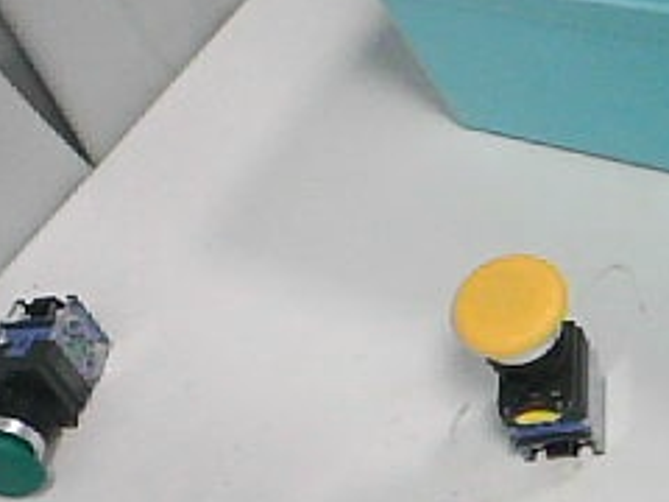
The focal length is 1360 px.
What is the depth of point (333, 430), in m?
0.505
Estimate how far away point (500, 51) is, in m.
0.506
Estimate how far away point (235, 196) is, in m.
0.594
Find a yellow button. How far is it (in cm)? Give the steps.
Location: (511, 305)
Opposite edges: (485, 356), (535, 256)
Size in the image = sqrt((535 - 485)^2 + (356 - 256)^2) = 112 px
Actual size ≈ 3.6 cm
Distance from the camera = focal length * actual size / size in the image = 1360 * 3.6 / 112 = 43.7 cm
